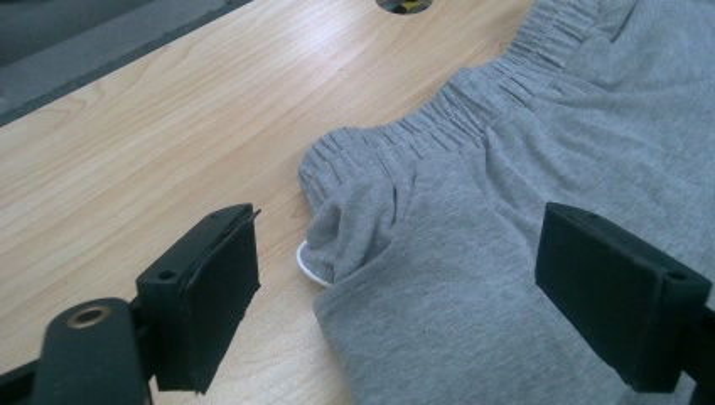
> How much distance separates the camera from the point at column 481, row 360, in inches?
That's 6.0 in.
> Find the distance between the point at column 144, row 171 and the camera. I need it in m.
The camera is 0.228 m from the point at column 144, row 171.
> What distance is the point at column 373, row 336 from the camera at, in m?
Roughly 0.153 m from the viewpoint.
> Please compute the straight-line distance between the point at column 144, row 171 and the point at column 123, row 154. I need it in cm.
About 2.2 cm, straight-line.
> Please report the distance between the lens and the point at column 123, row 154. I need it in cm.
Maybe 23.4 cm.
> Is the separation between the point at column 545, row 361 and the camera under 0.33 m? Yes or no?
Yes
